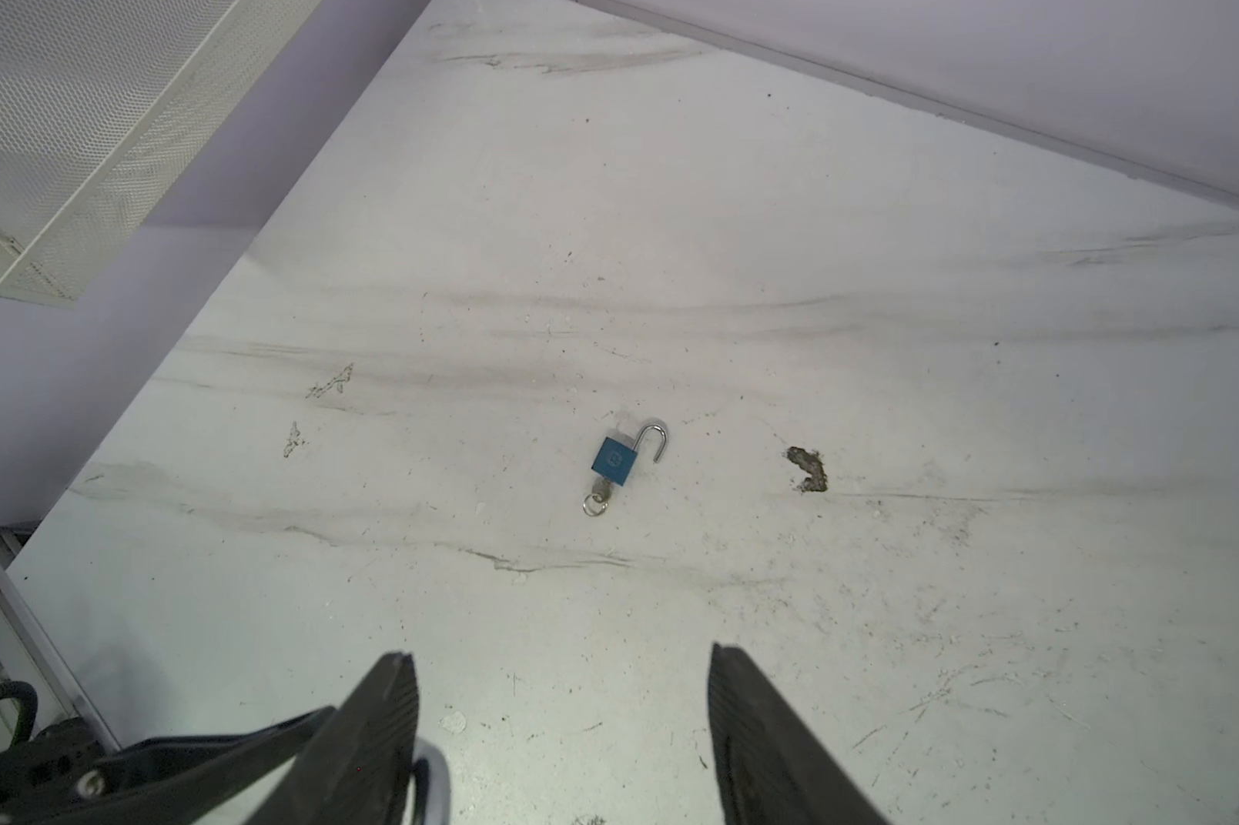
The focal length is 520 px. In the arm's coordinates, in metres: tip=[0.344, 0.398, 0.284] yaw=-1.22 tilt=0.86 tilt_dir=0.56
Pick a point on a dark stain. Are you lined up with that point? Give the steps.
Dark stain: at (805, 458)
Going straight down, the gripper lands at: (649, 615)
Gap right in the image ≈ 0.107 m
Gap up in the image ≈ 0.090 m
Image right, in the arm's axes = (cos(yaw), sin(yaw)) = (cos(-1.22), sin(-1.22)) = (0.344, -0.939)
Image up, in the arm's axes = (-sin(yaw), cos(yaw)) = (0.939, 0.344)
Move = gap right × image right + gap up × image up = 0.107 × (0.344, -0.939) + 0.090 × (0.939, 0.344) = (0.121, -0.070) m
New position = tip + move = (0.344, 0.398) + (0.121, -0.070) = (0.465, 0.328) m
Distance to move = √(0.121² + (-0.070)²) = 0.140 m
Lined up (within 0.02 m)? 0.140 ≥ 0.02, so no
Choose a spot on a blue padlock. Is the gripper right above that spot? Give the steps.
Blue padlock: at (615, 455)
Going straight down, the gripper lands at: (649, 615)
Gap right in the image ≈ -0.016 m
Gap up in the image ≈ 0.096 m
Image right, in the arm's axes = (cos(yaw), sin(yaw)) = (cos(-1.22), sin(-1.22)) = (0.344, -0.939)
Image up, in the arm's axes = (-sin(yaw), cos(yaw)) = (0.939, 0.344)
Move = gap right × image right + gap up × image up = -0.016 × (0.344, -0.939) + 0.096 × (0.939, 0.344) = (0.085, 0.048) m
New position = tip + move = (0.344, 0.398) + (0.085, 0.048) = (0.429, 0.446) m
Distance to move = √(0.085² + 0.048²) = 0.098 m
Lined up (within 0.02 m)? 0.098 ≥ 0.02, so no
